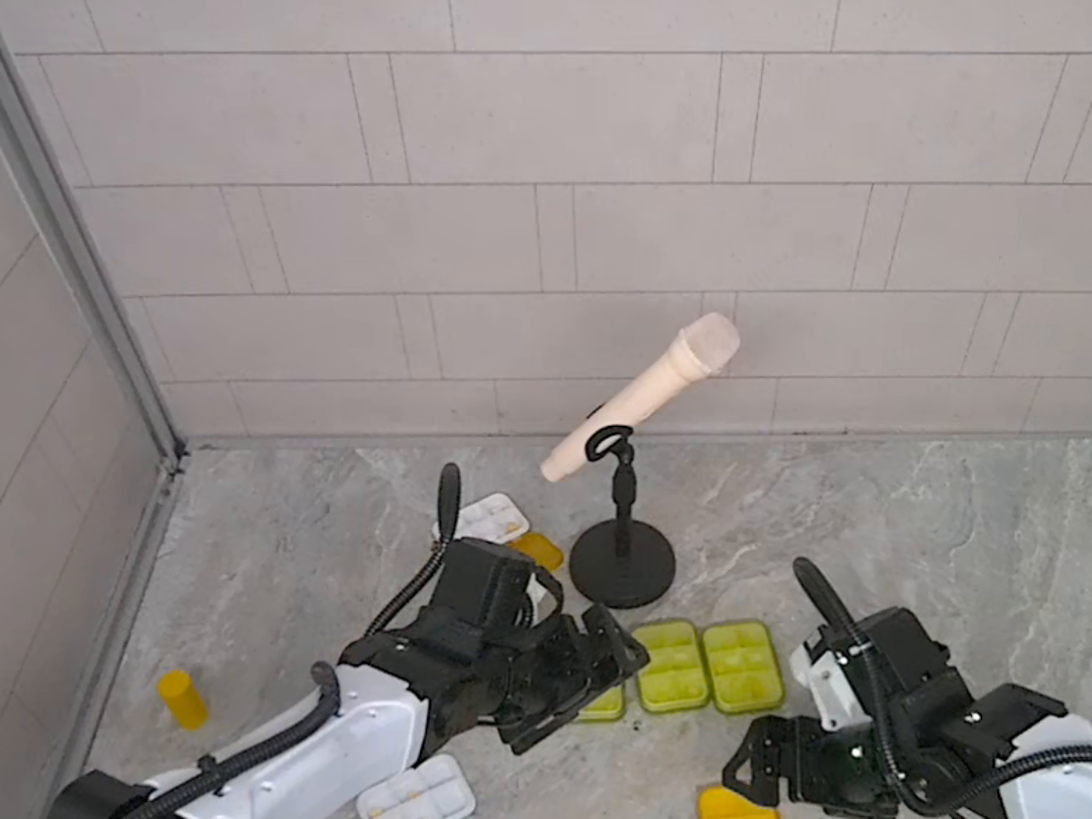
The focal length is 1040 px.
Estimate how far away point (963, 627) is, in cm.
106.5
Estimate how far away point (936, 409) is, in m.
1.246
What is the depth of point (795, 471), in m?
1.210
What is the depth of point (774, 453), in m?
1.225
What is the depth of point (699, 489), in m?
1.189
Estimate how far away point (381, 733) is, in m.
0.595
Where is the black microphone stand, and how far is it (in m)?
(626, 561), 1.102 m
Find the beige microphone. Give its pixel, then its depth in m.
(634, 399), 0.919 m
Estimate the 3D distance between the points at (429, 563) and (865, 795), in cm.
35.8
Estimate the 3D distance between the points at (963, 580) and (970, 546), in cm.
5.1
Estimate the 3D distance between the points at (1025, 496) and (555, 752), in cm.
61.1
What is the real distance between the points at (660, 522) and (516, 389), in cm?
23.5
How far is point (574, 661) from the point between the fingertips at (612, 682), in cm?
10.7
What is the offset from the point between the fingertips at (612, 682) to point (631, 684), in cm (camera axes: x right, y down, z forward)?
1.8, 2.0, 12.1
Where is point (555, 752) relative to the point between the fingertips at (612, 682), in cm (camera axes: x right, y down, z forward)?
-5.3, 7.7, 8.3
